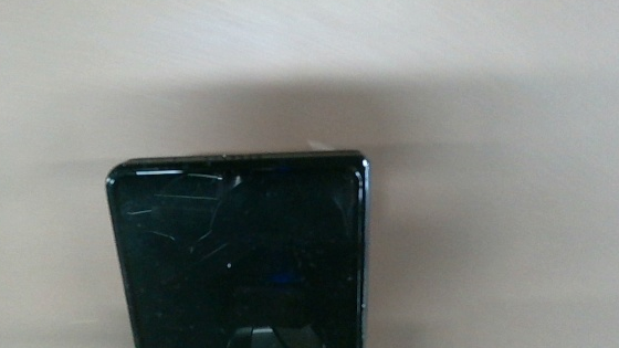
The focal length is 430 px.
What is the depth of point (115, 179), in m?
0.114
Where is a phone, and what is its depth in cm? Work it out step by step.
Pixel: (241, 248)
Opposite edges: (130, 321), (364, 321)
Size in the image = 364 - 130 = 234 px
Actual size ≈ 6.8 cm
Distance = focal length · actual size / size in the image = 430 · 6.8 / 234 = 12.5 cm
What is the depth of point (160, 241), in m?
0.118
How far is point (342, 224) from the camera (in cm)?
11.4
